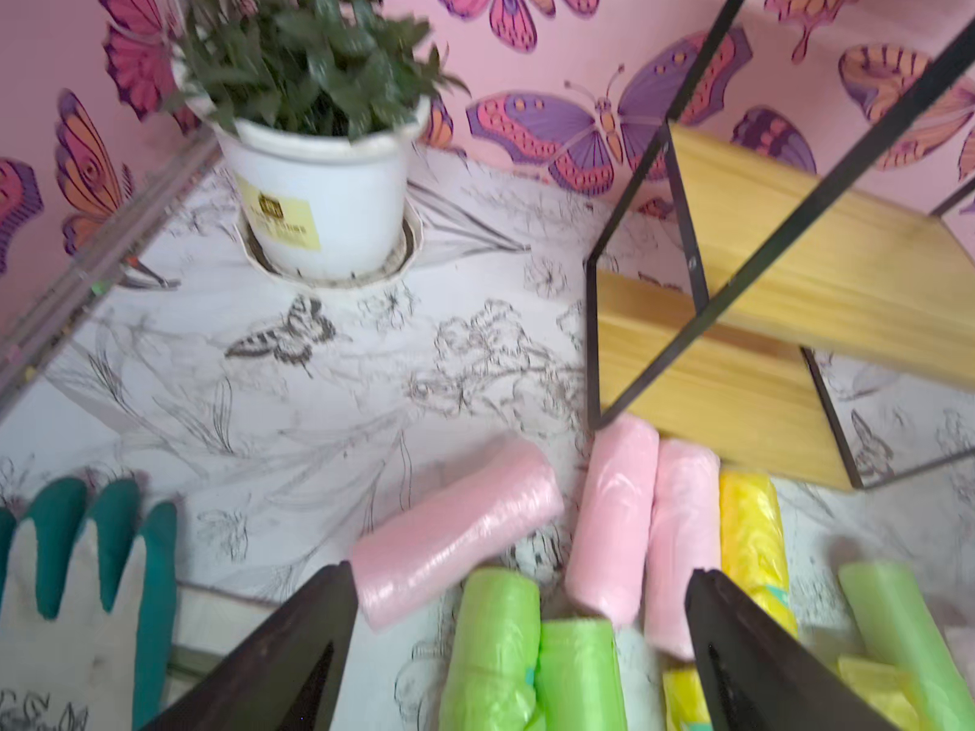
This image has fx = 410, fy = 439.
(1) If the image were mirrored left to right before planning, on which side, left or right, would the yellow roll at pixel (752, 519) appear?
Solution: left
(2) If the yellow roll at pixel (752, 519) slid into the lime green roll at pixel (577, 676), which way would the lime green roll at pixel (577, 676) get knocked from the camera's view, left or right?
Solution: left
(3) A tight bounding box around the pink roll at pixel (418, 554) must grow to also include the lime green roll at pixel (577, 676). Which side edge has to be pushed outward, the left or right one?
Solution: right
